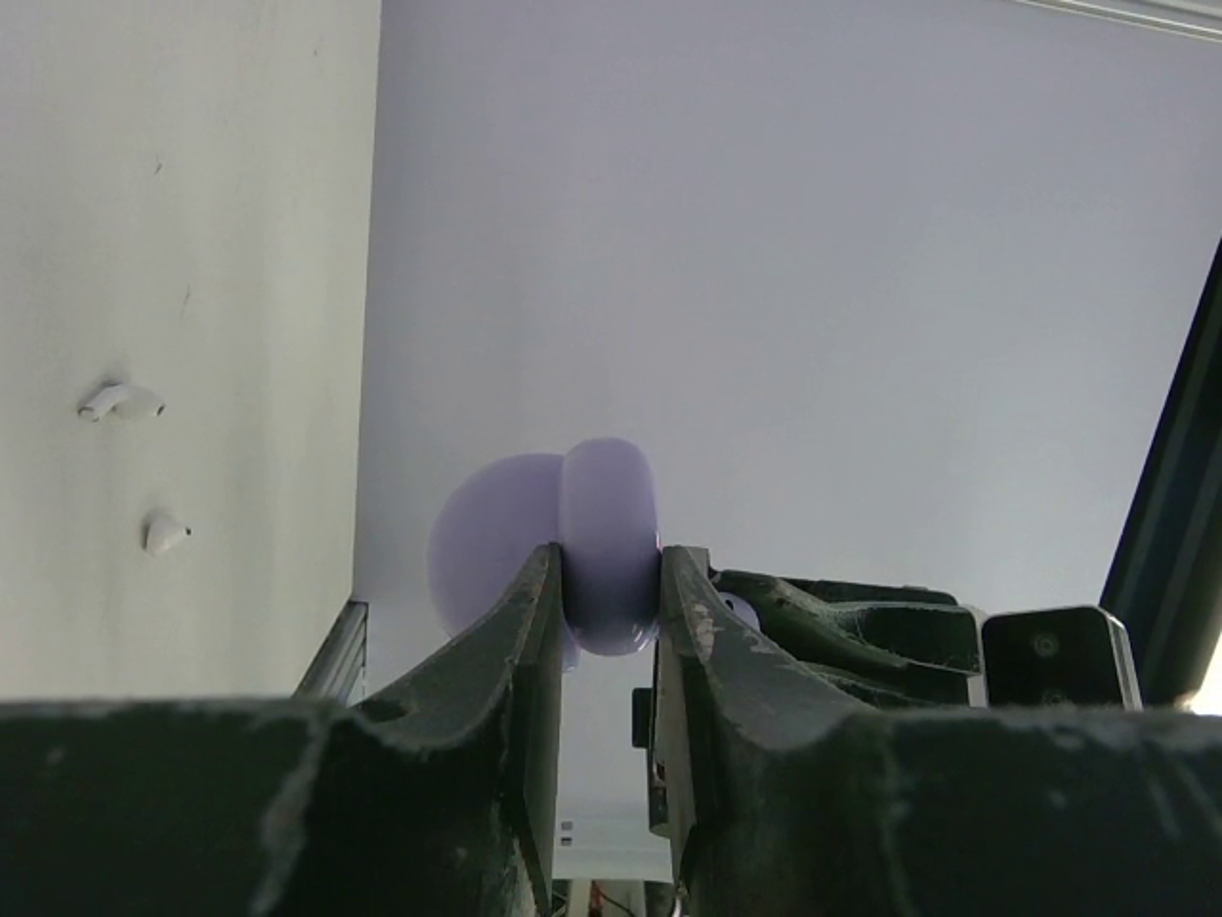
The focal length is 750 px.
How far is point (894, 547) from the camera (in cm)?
88.2
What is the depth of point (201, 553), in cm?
37.2
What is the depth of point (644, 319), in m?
0.781
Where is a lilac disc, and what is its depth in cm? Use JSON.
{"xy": [608, 511], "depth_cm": 14.1}
